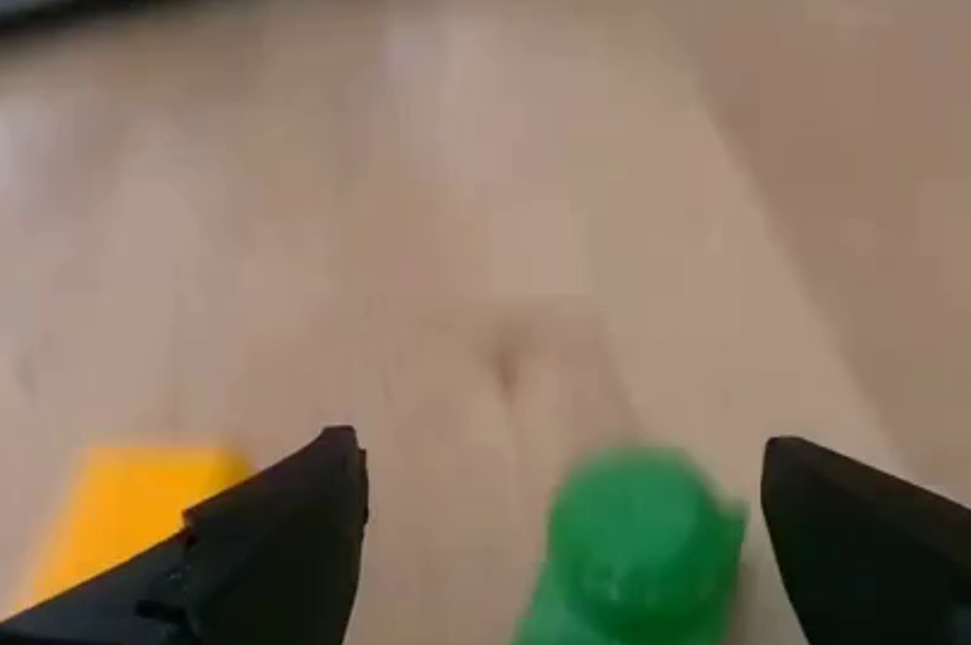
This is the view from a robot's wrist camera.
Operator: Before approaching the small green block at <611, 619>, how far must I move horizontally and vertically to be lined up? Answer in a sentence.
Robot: Translate 0.006 metres to the right and 0.019 metres down.
